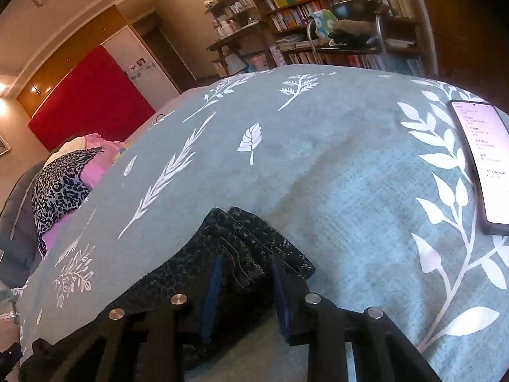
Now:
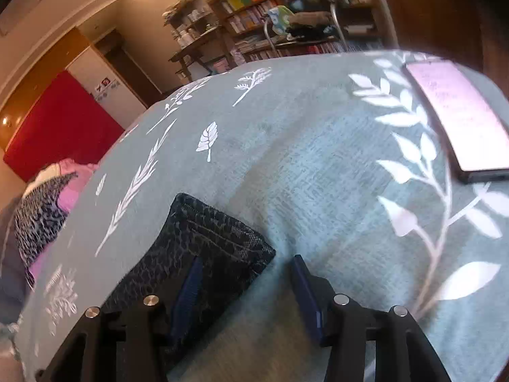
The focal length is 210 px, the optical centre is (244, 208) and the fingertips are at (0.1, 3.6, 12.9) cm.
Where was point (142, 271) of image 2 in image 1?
[166, 275]
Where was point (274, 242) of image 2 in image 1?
[316, 259]
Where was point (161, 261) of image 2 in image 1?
[187, 269]
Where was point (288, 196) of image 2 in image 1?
[335, 219]
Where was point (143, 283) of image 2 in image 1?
[166, 286]
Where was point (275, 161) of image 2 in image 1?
[324, 181]
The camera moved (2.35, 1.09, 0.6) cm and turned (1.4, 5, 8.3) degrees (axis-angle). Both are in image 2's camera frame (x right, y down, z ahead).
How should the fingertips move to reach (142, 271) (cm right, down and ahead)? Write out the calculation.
Same point in image 1: (166, 275)
Lens distortion: too large to triangulate
Depth by eye ≈ 16.6 cm
Right of the camera ≈ -9.2 cm
Down from the camera ≈ 5.7 cm
From the fingertips = (right, down, depth) − fingertips = (-9.2, 5.7, 16.6) − (0.1, 3.6, 12.9) = (-9.3, 2.1, 3.7) cm
If I closed now, would that point be between the fingertips? no
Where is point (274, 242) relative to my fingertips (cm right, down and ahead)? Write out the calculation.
Same point in image 1: (316, 259)
Lens distortion: too large to triangulate
Depth by eye ≈ 13.8 cm
Right of the camera = (x − centre x) × depth / focal length = (274 − 244) × 13.8 / 210 = 2.0 cm
Down from the camera = (y − centre y) × depth / focal length = (242 − 208) × 13.8 / 210 = 2.2 cm
From the fingertips = (right, down, depth) − fingertips = (2.0, 2.2, 13.8) − (0.1, 3.6, 12.9) = (1.9, -1.4, 0.9) cm
If I closed now, would that point be between the fingertips? maybe
